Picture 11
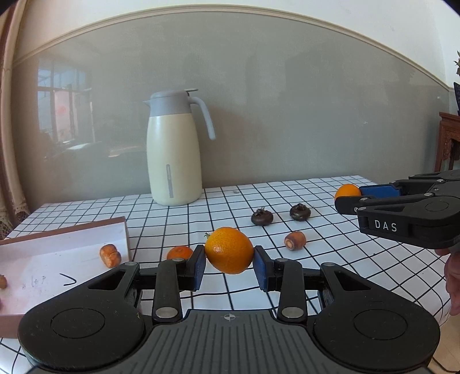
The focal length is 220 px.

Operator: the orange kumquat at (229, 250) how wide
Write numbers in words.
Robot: three centimetres
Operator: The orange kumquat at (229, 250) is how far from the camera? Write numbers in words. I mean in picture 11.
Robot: thirteen centimetres
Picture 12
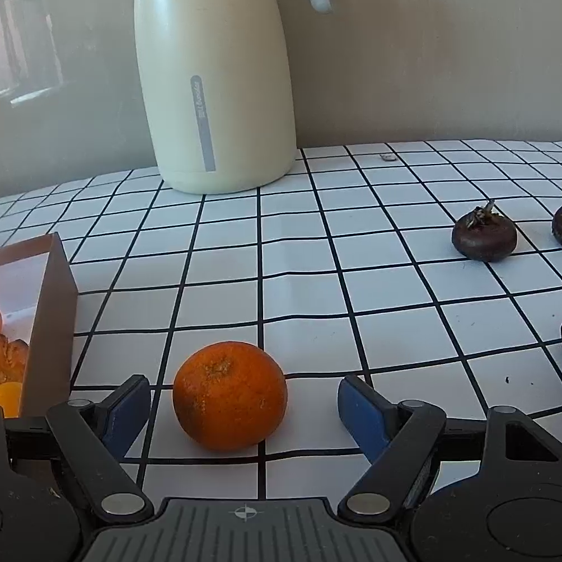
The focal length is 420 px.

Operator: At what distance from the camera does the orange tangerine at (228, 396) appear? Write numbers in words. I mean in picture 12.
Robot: fourteen centimetres
